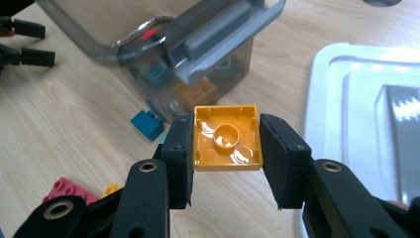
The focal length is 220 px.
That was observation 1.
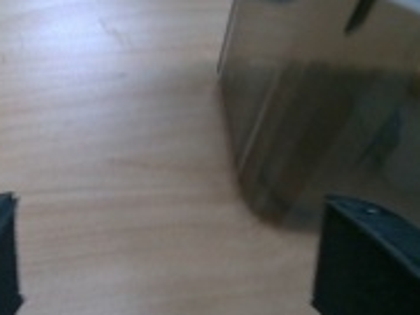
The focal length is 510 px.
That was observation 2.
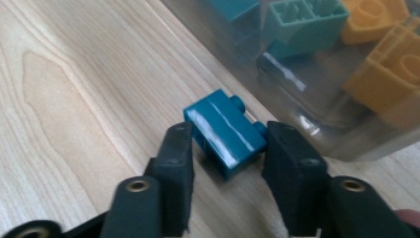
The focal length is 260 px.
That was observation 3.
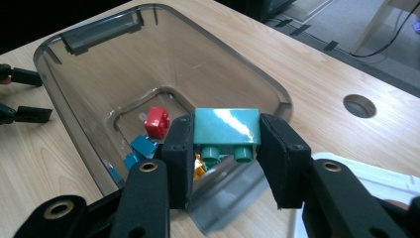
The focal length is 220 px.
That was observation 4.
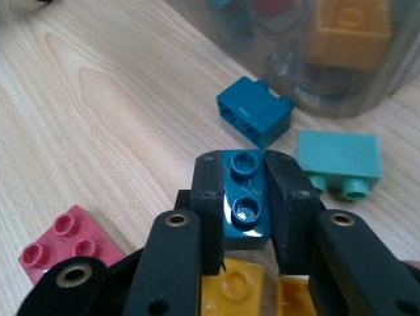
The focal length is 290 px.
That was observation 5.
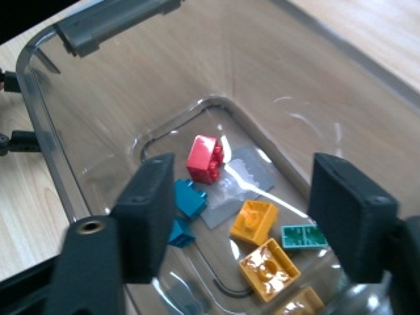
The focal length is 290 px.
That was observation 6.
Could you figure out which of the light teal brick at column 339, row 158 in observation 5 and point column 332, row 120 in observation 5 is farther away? point column 332, row 120 in observation 5
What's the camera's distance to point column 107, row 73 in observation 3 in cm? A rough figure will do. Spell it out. fourteen centimetres
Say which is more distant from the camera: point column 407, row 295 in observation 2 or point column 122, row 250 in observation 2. point column 122, row 250 in observation 2
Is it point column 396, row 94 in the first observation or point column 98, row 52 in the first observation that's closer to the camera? point column 98, row 52 in the first observation
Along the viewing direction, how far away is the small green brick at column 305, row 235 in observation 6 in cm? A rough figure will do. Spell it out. twenty-one centimetres
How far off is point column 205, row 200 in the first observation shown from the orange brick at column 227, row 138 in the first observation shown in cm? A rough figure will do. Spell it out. twelve centimetres
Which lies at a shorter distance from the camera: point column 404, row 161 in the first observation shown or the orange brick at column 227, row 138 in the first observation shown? the orange brick at column 227, row 138 in the first observation shown
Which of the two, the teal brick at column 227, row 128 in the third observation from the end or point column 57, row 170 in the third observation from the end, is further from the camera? point column 57, row 170 in the third observation from the end
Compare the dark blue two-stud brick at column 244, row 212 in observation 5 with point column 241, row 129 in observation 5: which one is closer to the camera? the dark blue two-stud brick at column 244, row 212 in observation 5
